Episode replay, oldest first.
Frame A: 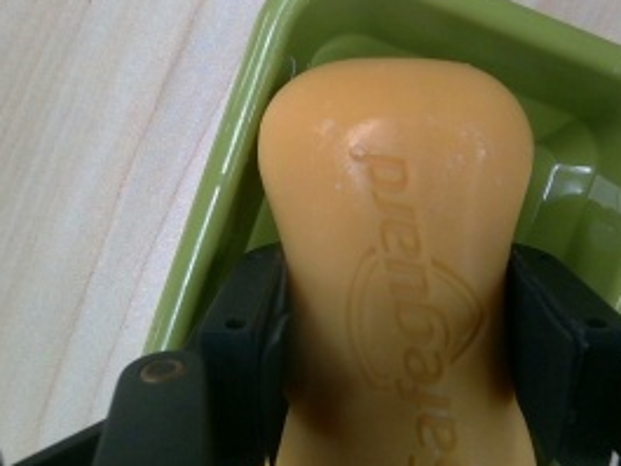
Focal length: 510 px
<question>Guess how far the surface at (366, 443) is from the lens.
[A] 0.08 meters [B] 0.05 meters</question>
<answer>A</answer>
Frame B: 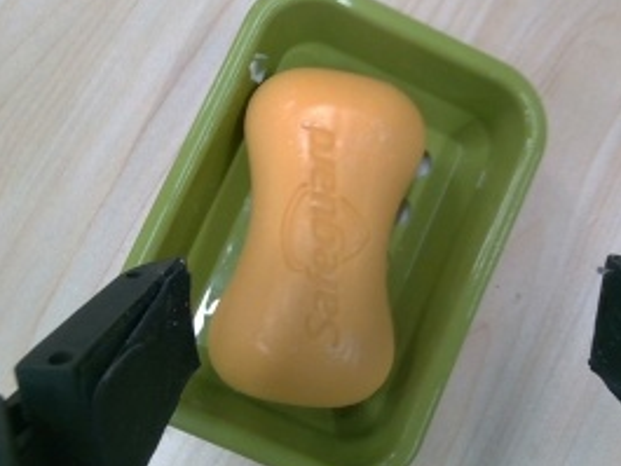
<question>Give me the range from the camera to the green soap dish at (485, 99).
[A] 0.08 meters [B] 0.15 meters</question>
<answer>B</answer>
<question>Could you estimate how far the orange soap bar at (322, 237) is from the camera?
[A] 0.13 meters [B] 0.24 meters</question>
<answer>A</answer>
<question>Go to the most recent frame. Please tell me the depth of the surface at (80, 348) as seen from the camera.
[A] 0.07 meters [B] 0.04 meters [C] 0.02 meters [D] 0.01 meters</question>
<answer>A</answer>
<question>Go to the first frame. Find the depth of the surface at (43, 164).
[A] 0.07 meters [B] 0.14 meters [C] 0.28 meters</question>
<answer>B</answer>
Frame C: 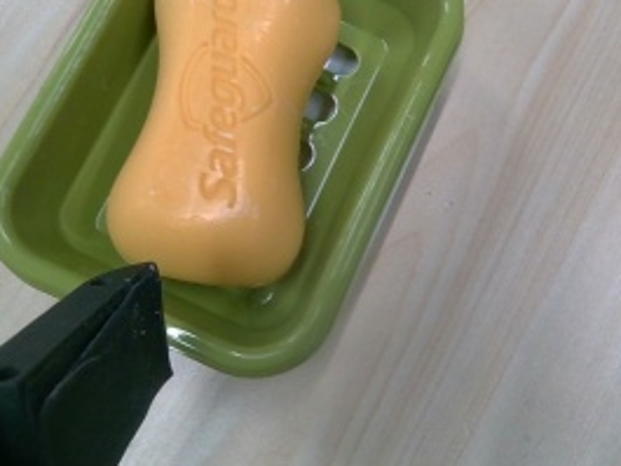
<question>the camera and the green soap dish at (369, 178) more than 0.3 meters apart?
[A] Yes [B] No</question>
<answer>B</answer>
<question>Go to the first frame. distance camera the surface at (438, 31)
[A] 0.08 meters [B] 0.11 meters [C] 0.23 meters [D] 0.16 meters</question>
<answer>B</answer>
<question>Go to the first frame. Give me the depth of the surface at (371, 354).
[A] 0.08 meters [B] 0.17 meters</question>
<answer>A</answer>
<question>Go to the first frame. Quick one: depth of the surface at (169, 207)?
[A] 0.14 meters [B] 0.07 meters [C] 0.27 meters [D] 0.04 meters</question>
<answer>A</answer>
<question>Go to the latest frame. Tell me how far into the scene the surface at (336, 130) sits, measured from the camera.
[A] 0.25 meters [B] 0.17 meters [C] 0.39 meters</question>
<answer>B</answer>
